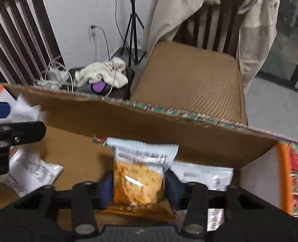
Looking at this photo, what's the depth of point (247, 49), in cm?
69 centimeters.
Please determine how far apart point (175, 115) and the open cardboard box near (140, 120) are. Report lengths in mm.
Just about 33 millimeters.
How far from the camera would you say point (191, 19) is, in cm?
About 71 centimeters from the camera.
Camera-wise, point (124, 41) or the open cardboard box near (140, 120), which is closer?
The nearer one is the open cardboard box near (140, 120).
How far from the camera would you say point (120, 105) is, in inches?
6 inches.
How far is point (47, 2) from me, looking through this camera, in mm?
About 657 millimeters from the camera.
